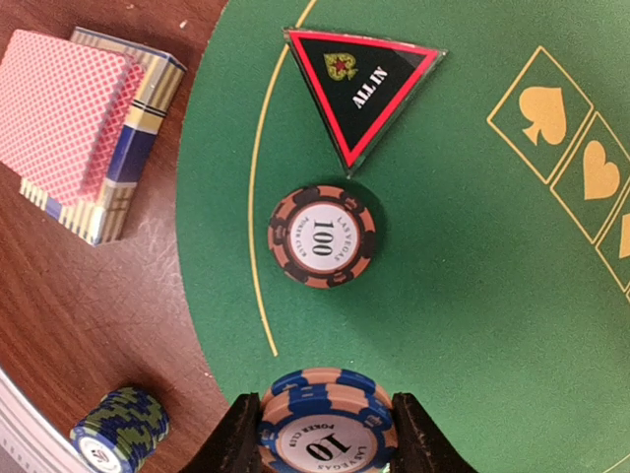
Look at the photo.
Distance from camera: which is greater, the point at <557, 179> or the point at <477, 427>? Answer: the point at <477, 427>
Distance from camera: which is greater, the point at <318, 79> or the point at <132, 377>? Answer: the point at <132, 377>
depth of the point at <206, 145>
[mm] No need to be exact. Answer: 135 mm
